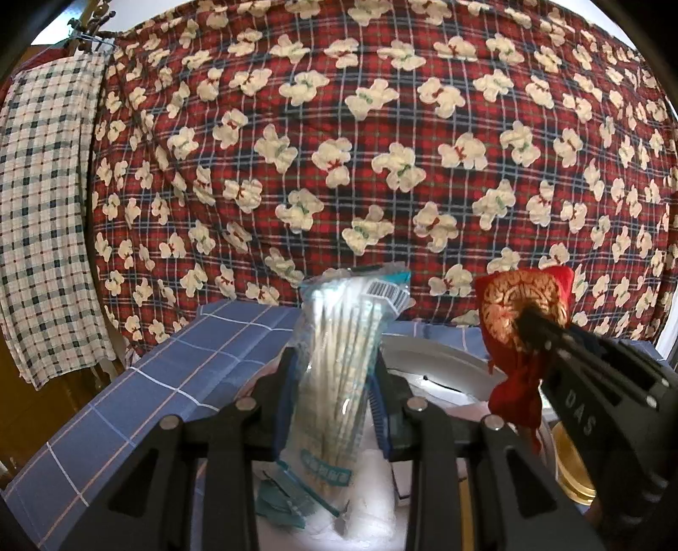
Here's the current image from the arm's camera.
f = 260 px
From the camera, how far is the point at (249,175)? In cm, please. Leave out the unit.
38.1
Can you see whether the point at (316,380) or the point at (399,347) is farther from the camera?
point at (399,347)
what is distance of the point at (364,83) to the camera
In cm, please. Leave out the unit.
29.7
